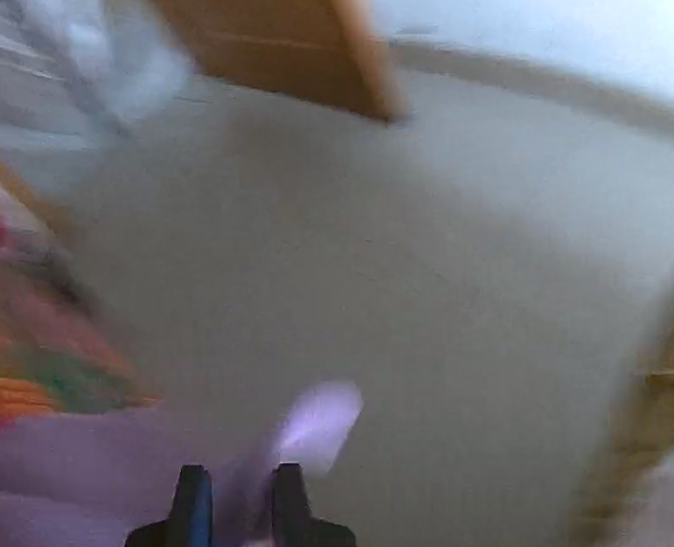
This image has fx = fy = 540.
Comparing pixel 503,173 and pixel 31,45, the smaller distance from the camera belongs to pixel 503,173.
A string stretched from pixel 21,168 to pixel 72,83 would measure 36 centimetres.
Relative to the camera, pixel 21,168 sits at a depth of 162 centimetres.
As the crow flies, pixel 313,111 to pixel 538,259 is 83 centimetres.
